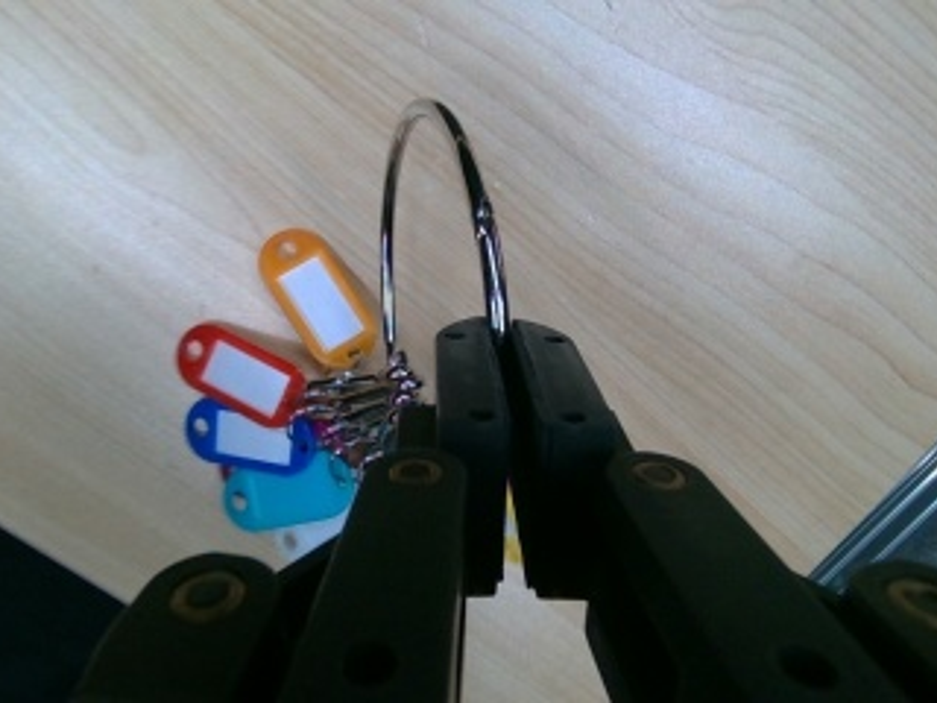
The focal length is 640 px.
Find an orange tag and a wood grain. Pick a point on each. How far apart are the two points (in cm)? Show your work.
Orange tag: at (303, 270), depth ≈ 19.9 cm
Wood grain: at (777, 168), depth ≈ 20.6 cm
Difference across the image ≈ 15.6 cm
Depth difference = 20.6 - 19.9 = 0.7 cm
Distance = √(difference across the image² + depth difference²) = √(15.6² + 0.7²) = 15.6 cm
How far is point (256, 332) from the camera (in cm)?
20.7
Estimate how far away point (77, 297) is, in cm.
20.2
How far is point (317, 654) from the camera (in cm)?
4.9
